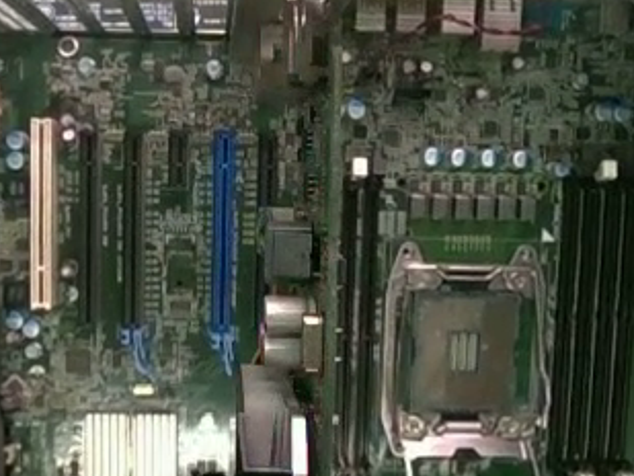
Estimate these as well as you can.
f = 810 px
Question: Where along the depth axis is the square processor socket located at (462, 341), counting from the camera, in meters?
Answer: 0.382 m

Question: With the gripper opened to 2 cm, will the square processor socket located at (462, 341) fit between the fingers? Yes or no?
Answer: no

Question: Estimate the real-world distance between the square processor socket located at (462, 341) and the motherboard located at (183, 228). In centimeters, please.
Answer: 14.2 cm

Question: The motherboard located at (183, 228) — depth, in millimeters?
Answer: 375 mm

